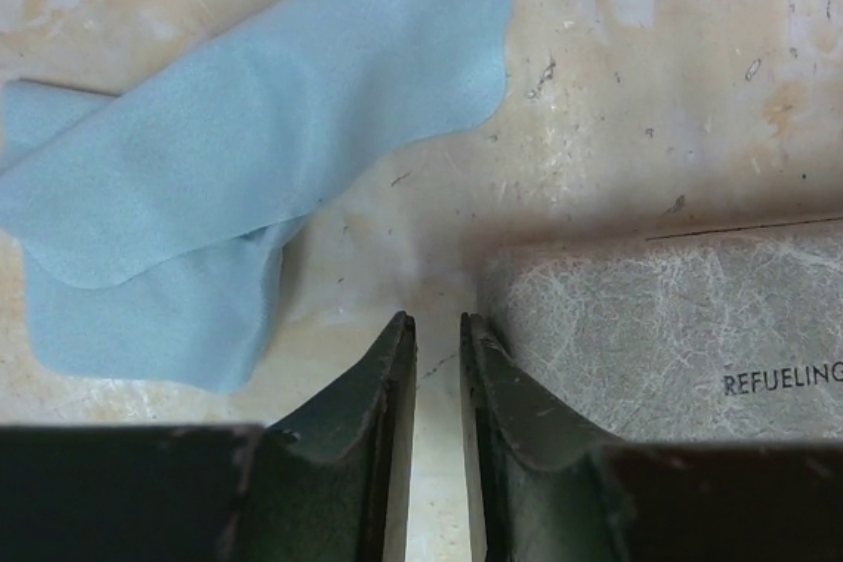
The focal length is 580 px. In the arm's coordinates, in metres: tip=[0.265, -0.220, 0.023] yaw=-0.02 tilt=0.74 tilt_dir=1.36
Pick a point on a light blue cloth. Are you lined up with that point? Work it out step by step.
Light blue cloth: at (153, 203)
Where the gripper would land if it went straight down: (432, 319)
Gap right in the picture ≈ -0.067 m
Gap up in the picture ≈ 0.034 m
Picture right, in the arm's axes = (cos(yaw), sin(yaw)) = (cos(-0.02), sin(-0.02)) = (1.000, -0.020)
Picture up, in the arm's axes = (-sin(yaw), cos(yaw)) = (0.020, 1.000)
Move = gap right × picture right + gap up × picture up = -0.067 × (1.000, -0.020) + 0.034 × (0.020, 1.000) = (-0.066, 0.035) m
New position = tip + move = (0.265, -0.220) + (-0.066, 0.035) = (0.199, -0.185) m
Length of the move = √((-0.066)² + 0.035²) = 0.075 m
Lined up (within 0.02 m)? 0.075 ≥ 0.02, so no
